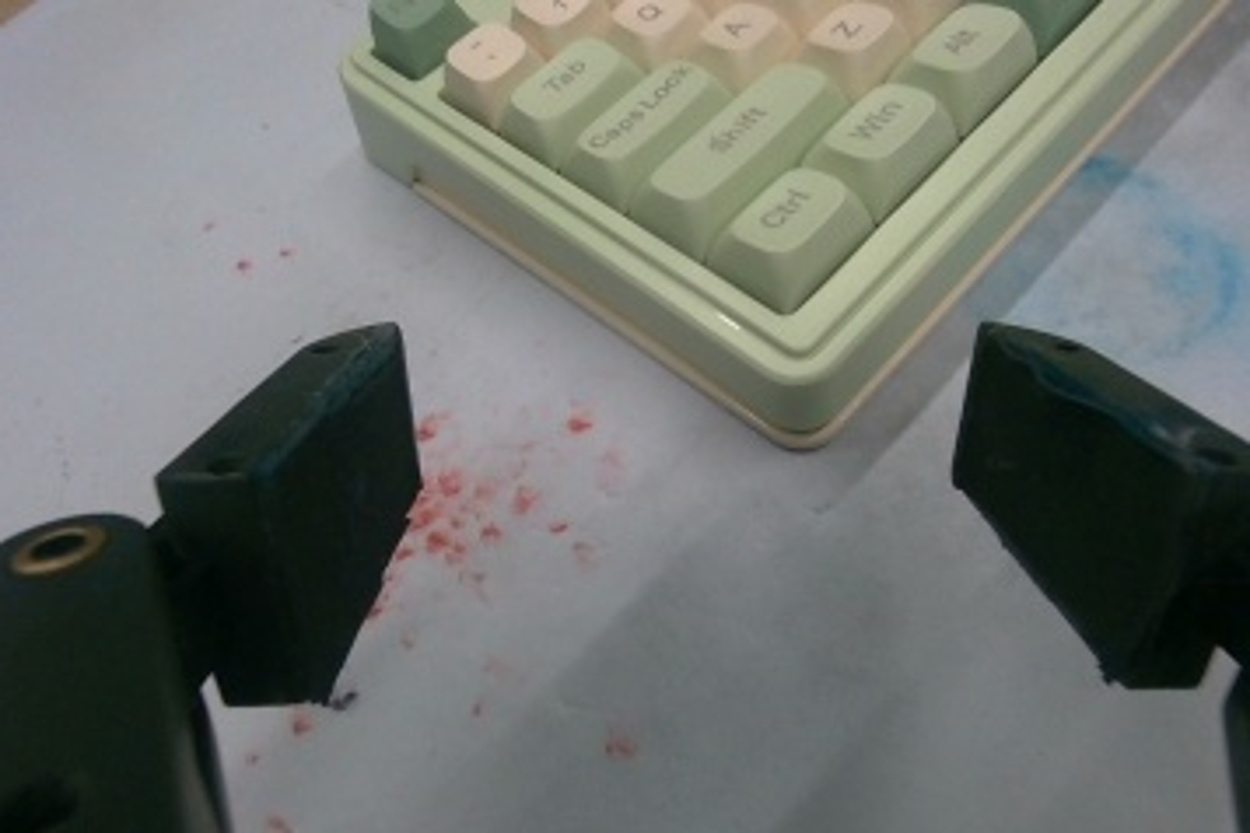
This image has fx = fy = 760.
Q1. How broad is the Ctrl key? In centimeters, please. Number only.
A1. 2.2

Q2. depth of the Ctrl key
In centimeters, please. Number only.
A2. 11.8

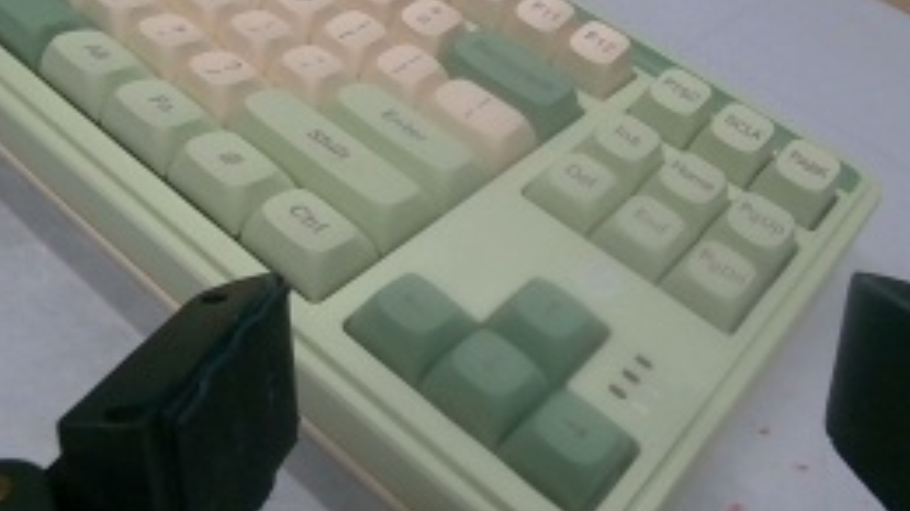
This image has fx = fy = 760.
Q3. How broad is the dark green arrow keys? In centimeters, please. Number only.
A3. 1.7

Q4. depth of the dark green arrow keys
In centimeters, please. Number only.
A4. 13.8

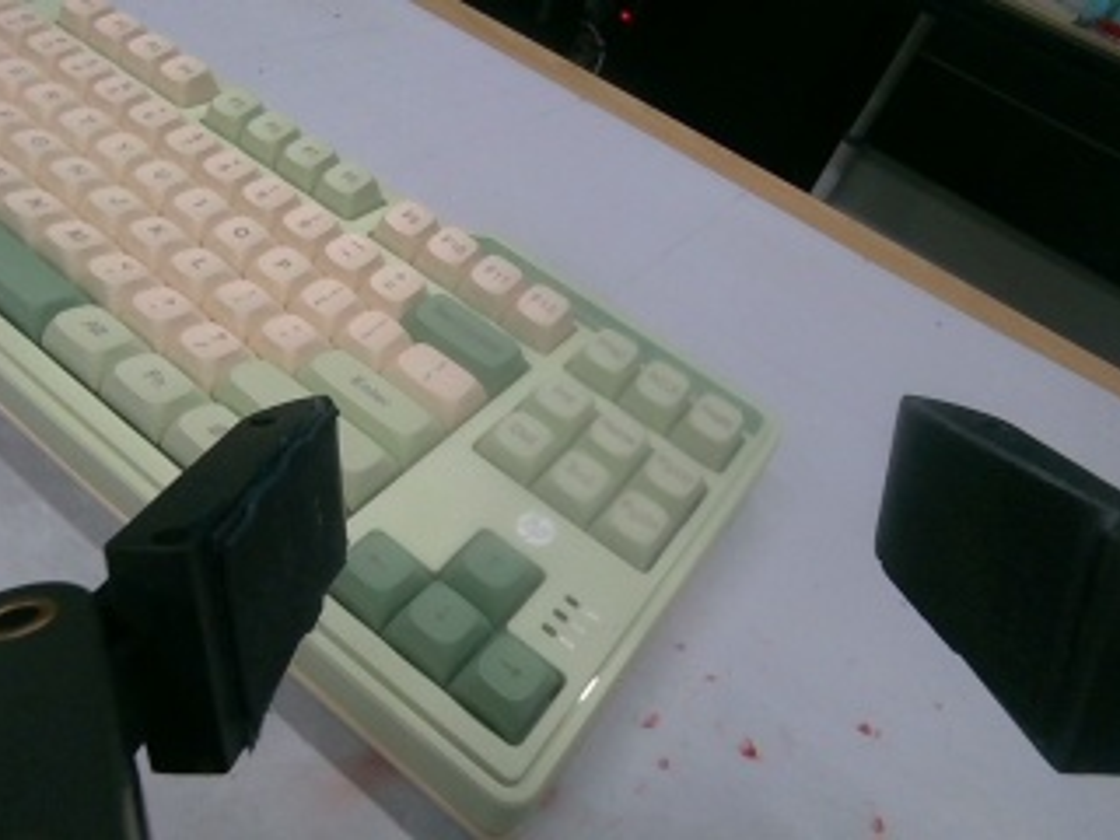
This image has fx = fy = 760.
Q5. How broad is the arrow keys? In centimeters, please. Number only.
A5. 1.7

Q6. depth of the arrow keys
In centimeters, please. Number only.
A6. 16.6

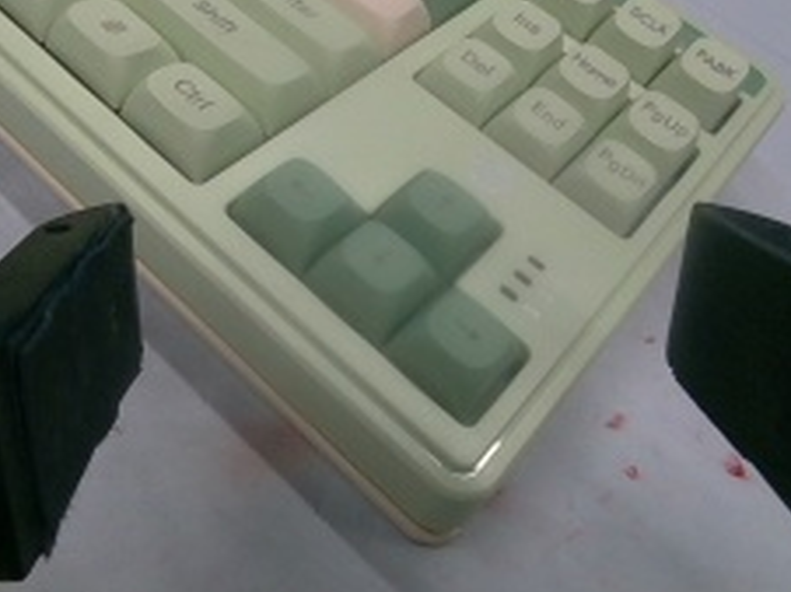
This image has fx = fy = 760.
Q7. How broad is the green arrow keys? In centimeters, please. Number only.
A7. 1.6

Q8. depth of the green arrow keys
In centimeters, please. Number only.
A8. 13.0

